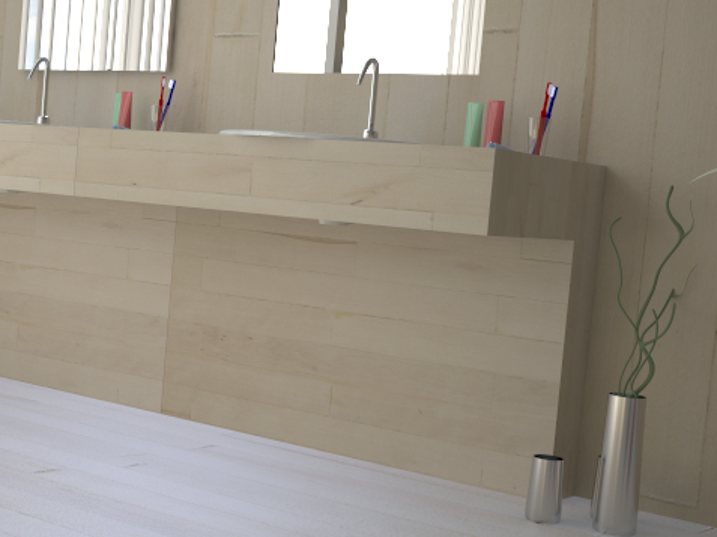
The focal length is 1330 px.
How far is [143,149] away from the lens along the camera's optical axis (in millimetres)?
3241

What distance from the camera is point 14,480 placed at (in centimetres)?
275

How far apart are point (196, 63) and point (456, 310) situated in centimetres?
119

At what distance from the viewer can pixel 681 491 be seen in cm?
302

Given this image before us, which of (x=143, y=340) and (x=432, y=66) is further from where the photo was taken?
(x=143, y=340)

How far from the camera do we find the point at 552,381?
306 cm

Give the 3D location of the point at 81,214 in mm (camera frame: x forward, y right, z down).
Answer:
(3927, -826, -162)

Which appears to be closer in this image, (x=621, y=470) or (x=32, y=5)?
(x=621, y=470)

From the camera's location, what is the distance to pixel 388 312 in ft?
10.8

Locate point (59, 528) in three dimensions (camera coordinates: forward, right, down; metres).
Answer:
(2.41, -0.55, 0.48)

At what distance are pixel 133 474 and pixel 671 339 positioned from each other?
1.24 m

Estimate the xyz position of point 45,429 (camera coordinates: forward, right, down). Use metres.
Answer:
(3.34, -0.80, 0.41)

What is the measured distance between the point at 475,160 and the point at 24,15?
2100 millimetres

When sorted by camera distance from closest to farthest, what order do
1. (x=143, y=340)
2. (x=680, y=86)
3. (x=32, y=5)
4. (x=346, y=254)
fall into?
(x=680, y=86)
(x=346, y=254)
(x=143, y=340)
(x=32, y=5)

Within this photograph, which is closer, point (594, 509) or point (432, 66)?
point (594, 509)

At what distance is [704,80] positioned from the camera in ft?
9.86

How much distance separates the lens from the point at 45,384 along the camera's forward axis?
4.01 meters

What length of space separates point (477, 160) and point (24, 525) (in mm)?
1139

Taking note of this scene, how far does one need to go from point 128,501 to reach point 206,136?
3.00ft

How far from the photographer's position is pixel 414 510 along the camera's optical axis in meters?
2.85

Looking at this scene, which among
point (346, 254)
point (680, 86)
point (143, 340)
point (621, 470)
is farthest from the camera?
point (143, 340)

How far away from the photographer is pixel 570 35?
319 centimetres
